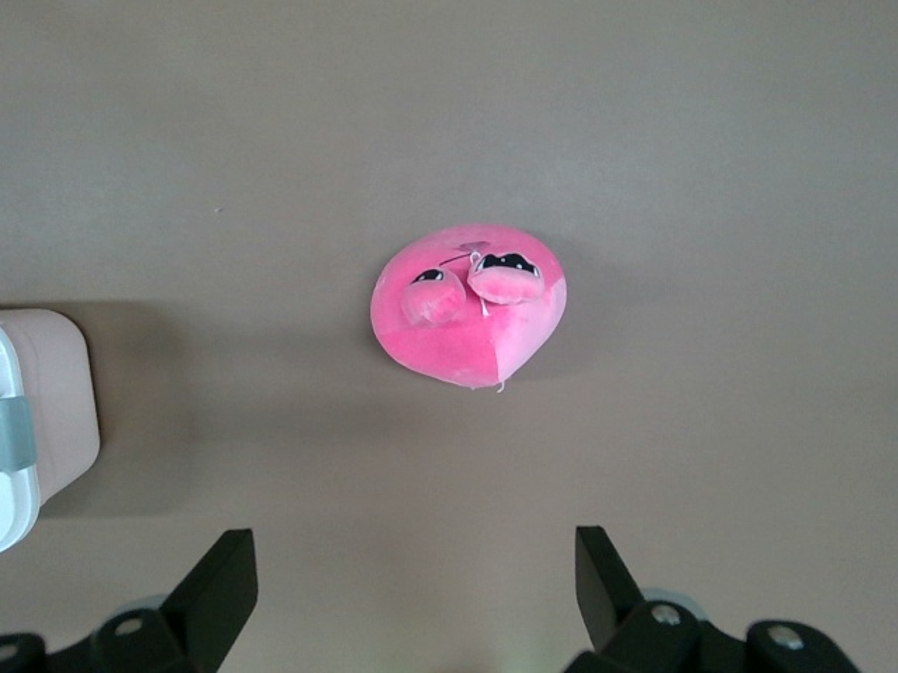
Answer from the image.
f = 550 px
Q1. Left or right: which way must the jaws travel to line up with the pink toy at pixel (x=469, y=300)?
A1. right

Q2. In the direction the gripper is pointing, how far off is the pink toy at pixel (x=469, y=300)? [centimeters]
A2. approximately 28.5 centimeters

